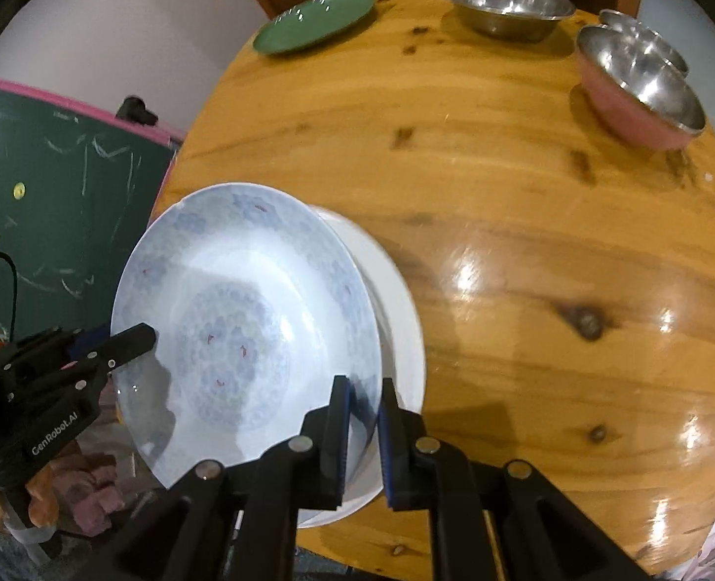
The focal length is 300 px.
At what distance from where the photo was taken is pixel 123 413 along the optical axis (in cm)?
14.0

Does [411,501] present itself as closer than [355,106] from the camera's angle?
Yes

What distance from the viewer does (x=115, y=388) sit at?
142 millimetres

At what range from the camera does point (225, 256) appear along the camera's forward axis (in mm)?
161

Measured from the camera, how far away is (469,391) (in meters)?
0.16

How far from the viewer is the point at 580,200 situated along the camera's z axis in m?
0.16

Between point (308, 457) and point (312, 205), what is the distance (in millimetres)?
180

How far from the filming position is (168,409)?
0.510 ft

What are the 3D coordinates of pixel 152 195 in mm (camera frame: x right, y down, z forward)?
(-422, -203, 497)

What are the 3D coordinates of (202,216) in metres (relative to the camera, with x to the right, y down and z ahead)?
(-0.087, -0.042, 0.149)

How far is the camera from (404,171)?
20.1 cm

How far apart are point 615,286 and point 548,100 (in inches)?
6.34

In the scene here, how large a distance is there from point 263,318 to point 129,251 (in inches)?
20.61

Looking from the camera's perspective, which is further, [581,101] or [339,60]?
[339,60]

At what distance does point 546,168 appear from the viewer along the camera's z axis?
0.17m

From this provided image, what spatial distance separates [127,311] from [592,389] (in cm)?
29.5

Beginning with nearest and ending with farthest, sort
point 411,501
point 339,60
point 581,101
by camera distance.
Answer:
point 411,501
point 581,101
point 339,60

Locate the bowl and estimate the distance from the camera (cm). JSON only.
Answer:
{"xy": [242, 323], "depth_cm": 15.7}
